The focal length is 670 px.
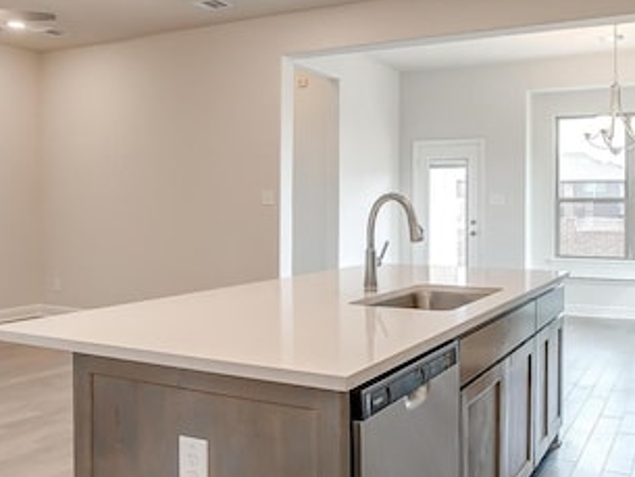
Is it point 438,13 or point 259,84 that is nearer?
point 438,13

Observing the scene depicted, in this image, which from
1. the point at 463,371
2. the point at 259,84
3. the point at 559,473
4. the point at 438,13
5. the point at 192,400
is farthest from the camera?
the point at 259,84

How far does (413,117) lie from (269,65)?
2881mm

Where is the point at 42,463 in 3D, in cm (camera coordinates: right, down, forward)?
(-126, 104, 328)

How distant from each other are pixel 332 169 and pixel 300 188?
18.8 inches

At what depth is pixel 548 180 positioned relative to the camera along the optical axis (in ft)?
25.4

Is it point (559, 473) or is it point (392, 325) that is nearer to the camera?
point (392, 325)

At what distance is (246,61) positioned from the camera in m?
6.10

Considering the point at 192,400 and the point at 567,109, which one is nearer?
the point at 192,400

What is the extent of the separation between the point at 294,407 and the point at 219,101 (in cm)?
517

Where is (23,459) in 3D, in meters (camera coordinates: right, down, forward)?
(-1.37, 1.04, 3.34)

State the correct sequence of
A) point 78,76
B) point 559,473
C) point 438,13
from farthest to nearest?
point 78,76 → point 438,13 → point 559,473

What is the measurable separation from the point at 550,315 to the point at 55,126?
612cm

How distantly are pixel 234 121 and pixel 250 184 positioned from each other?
1.98 ft

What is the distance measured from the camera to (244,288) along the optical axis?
2.75 m

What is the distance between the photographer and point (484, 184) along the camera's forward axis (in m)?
7.86

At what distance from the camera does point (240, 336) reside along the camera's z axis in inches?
69.0

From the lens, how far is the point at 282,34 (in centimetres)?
588

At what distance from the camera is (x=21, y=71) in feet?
24.1

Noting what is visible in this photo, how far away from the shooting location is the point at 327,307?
2237mm

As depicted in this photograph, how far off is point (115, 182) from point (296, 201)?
6.29 feet

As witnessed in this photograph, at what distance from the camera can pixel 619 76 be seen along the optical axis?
6.99m

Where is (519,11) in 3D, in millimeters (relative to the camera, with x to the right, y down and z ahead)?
(1484, -1663, 4732)
